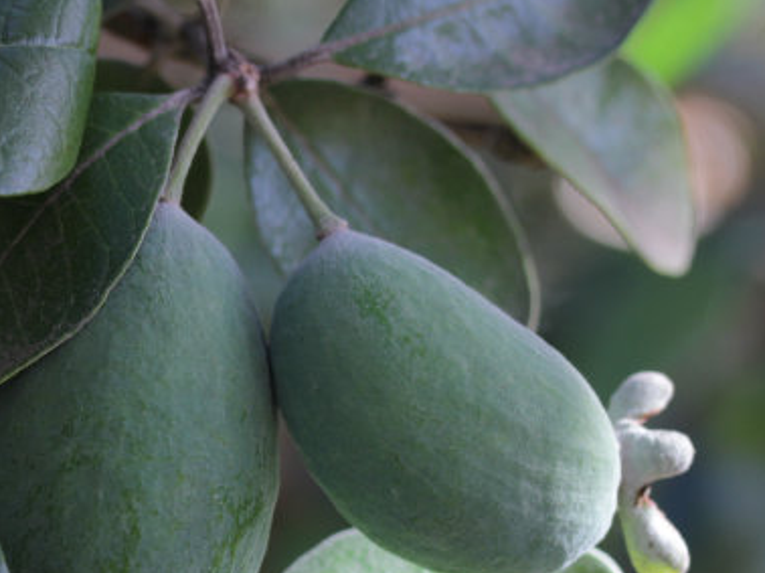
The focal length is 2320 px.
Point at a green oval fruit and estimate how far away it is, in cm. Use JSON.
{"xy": [134, 466], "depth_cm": 26.8}
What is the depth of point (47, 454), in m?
0.27
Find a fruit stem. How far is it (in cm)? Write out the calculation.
Location: (290, 165)
Edge pixels: (243, 90), (332, 231)
Apparent size = √((332 − 243)² + (231 − 90)²) = 167 px
True size ≈ 2.1 cm
Distance from the camera = focal length × true size ÷ apparent size = 2320 × 2.1 ÷ 167 = 29.2 cm
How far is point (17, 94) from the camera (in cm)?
26.8
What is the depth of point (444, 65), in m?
0.32
